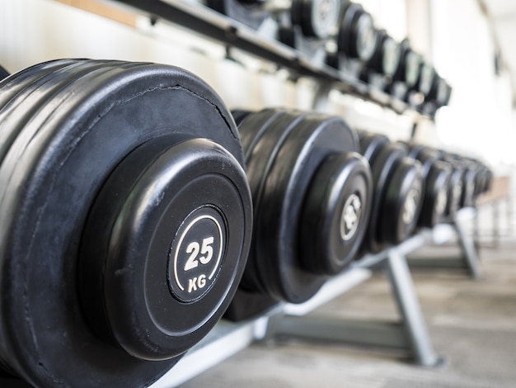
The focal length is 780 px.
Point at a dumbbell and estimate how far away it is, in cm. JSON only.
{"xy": [301, 205], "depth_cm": 81.4}
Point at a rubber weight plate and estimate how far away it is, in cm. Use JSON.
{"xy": [290, 199], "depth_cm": 78.9}
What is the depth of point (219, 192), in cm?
61.7
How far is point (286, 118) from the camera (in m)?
0.826
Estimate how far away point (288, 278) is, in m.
0.798
